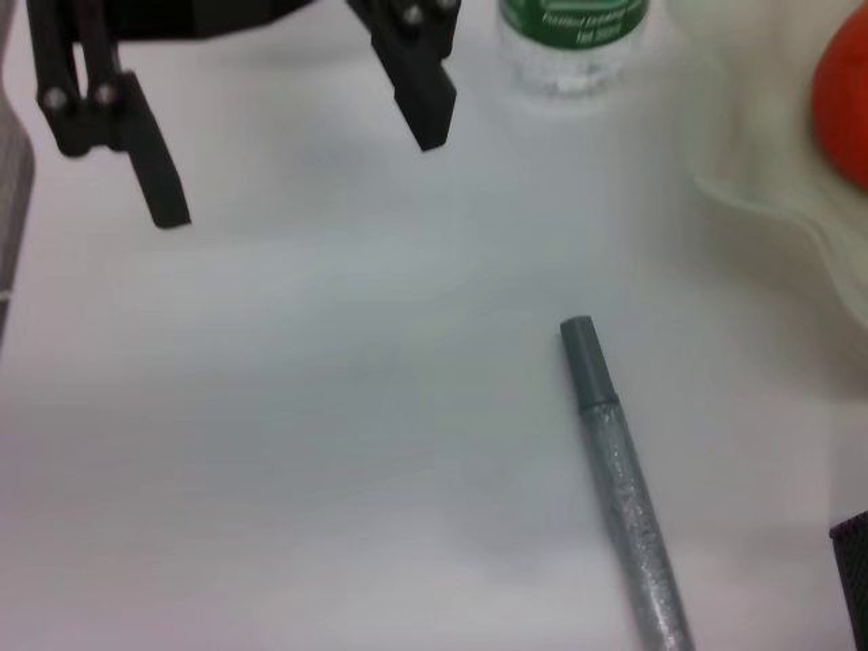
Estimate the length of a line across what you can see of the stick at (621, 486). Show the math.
Real size ~ 1.6 cm
Edges: (597, 494), (644, 480)
Size in pixels = sqrt((644 - 597)**2 + (494 - 480)**2) = 49 px
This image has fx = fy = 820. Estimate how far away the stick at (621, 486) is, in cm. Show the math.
Depth = focal length * real size / size in pixels = 820 * 1.6 / 49 = 26.8 cm
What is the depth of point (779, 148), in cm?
31.7
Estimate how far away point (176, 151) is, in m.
0.336
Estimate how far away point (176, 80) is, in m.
0.352
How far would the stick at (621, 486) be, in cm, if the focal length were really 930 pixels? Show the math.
Depth = focal length * real size / size in pixels = 930 * 1.6 / 49 = 30.4 cm
